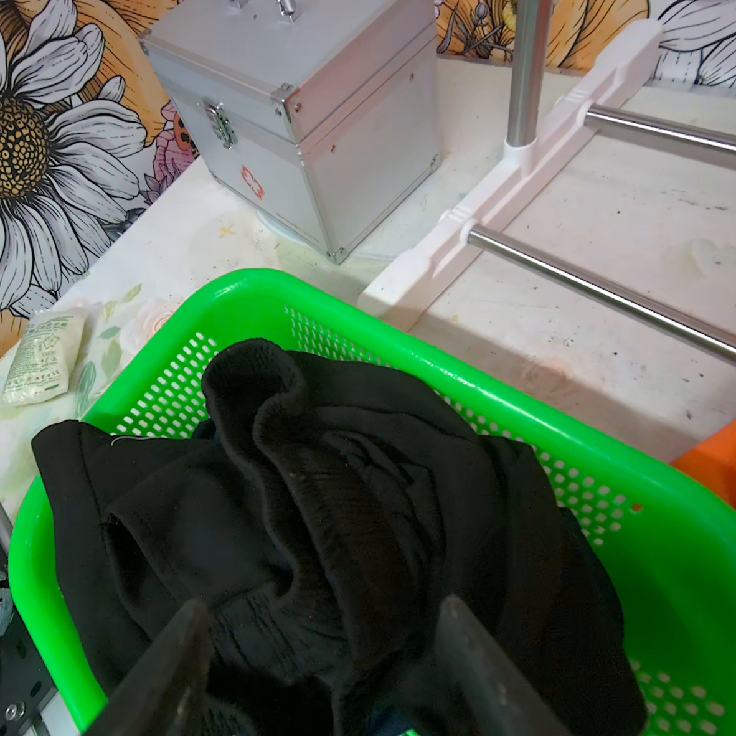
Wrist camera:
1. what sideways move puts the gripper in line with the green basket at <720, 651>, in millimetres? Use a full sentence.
To line the gripper up with the green basket at <720, 651>, it needs to move 164 mm right.
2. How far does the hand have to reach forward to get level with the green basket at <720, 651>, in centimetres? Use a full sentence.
The fingertips would draw level with the green basket at <720, 651> after a forward move of 4.7 cm.
